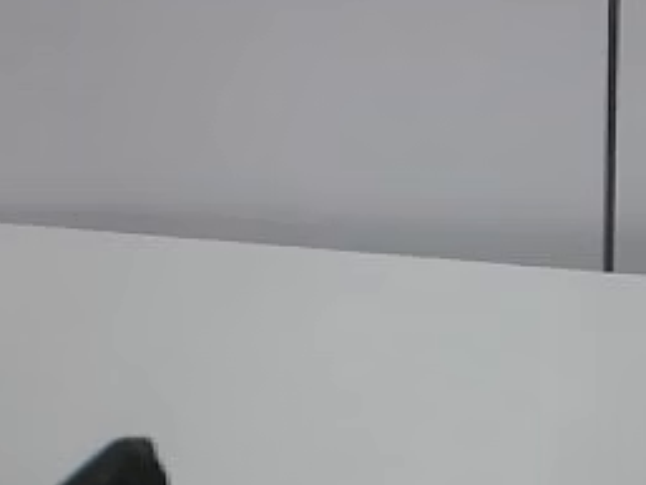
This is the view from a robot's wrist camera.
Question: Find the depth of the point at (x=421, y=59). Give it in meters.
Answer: The depth is 0.476 m.

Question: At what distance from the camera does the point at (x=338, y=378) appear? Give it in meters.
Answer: That's 0.459 m.

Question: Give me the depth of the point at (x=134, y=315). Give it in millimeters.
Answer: About 505 mm.

